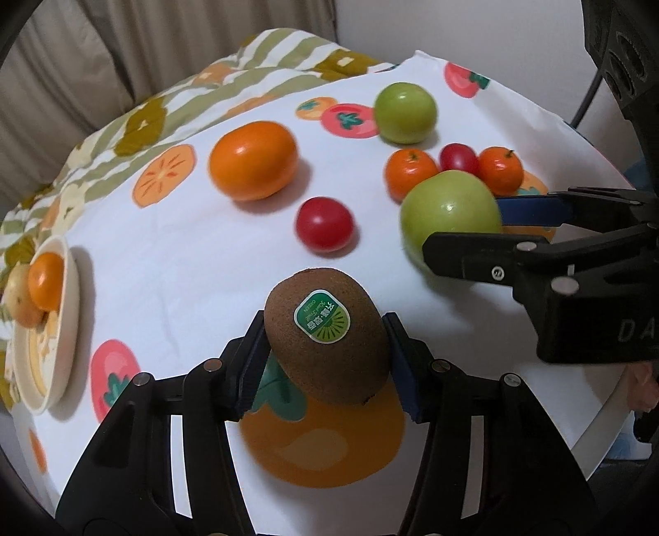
**Where along the depth axis is the surface at [122, 186], counting from the camera, in cm?**
21.6

**depth of the surface at [276, 127]
Give it in cm.**
14.5

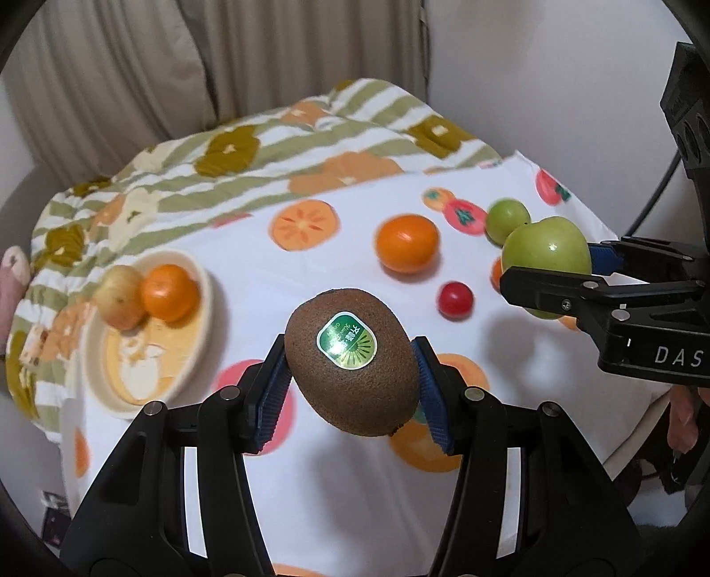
**Where along the depth axis is the surface at [459, 89], counting from the camera, in cm?**
93.2

**depth of the surface at [470, 88]
Give it in cm.**
86.3

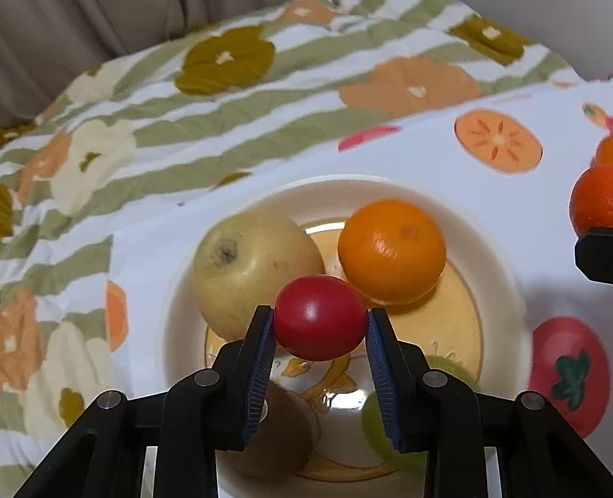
**Where along the depth axis is the surface at [528, 17], counting from the camera, in cm?**
70.4

**depth of the surface at [228, 364]
Give it in cm.**
8.6

